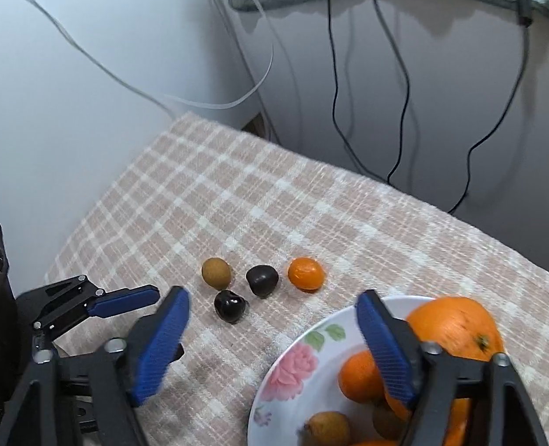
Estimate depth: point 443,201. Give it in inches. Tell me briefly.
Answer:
Depth: 16.4 in.
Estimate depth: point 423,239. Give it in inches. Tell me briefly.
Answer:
Depth: 7.9 in.
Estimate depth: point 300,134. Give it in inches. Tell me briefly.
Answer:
Depth: 21.8 in.
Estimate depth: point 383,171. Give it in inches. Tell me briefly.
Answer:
Depth: 18.5 in.
